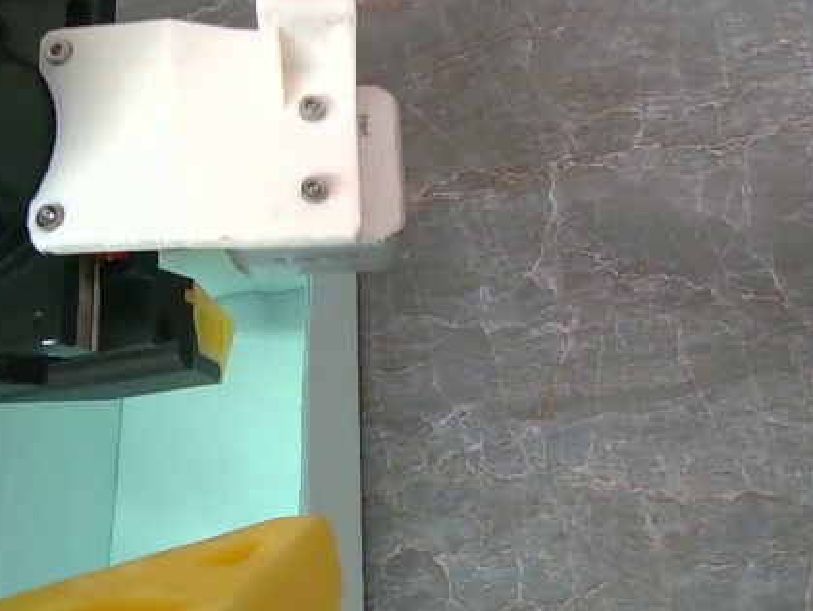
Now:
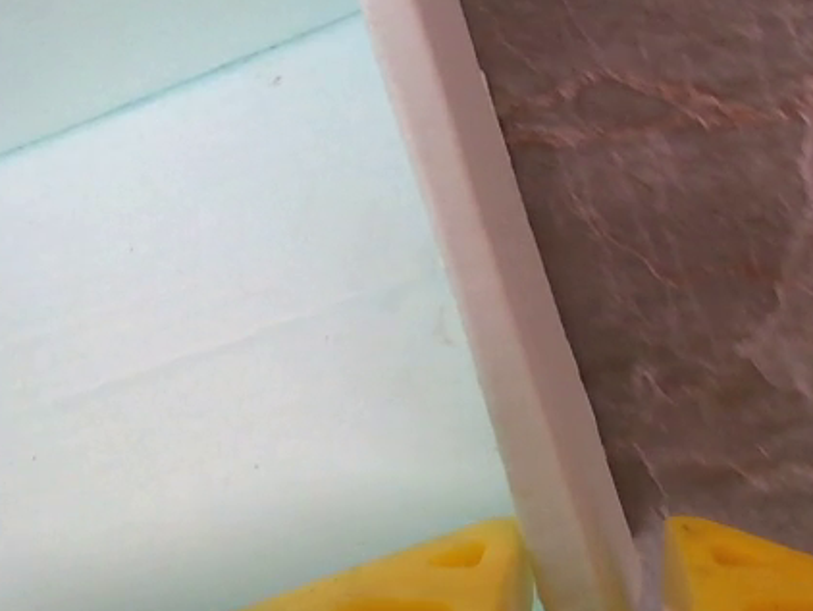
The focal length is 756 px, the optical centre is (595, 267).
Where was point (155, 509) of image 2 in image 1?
[259, 381]
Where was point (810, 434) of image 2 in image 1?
[556, 307]
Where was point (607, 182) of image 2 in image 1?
[470, 211]
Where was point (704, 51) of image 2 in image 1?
[509, 156]
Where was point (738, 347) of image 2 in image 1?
[524, 273]
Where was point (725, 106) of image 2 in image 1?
[518, 176]
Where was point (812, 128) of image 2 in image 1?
[553, 180]
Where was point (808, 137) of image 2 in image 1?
[552, 184]
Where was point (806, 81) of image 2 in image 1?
[550, 163]
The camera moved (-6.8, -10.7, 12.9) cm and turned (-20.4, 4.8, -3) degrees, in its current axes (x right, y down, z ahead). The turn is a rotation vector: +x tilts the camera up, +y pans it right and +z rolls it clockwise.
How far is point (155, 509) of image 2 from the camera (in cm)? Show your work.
In image 1: (259, 381)
Lens distortion: small
With the camera's turn undone = (259, 381) rotated by (20.4, -4.8, 3) degrees = (175, 87)
Parallax in y = 87 − 509 = -422 px
Pixels from centre = 87 − 267 = -180 px
Depth = (focal length × move down − pixels from centre × move ahead) / parallax = (756 × (-10.7) − (-180) × 12.9) / (-422) = (-8089.2 − (-2322)) / (-422) = -5767.2 / (-422) = 13.7 cm
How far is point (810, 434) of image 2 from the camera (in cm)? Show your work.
In image 1: (556, 307)
Lens distortion: small
With the camera's turn undone = (556, 307) rotated by (20.4, -4.8, 3) degrees = (493, 26)
Parallax in y = 26 − 434 = -408 px
Pixels from centre = 26 − 267 = -241 px
Depth = (focal length × move down − pixels from centre × move ahead) / parallax = (756 × (-10.7) − (-241) × 12.9) / (-408) = (-8089.2 − (-3108.9)) / (-408) = -4980.3 / (-408) = 12.2 cm
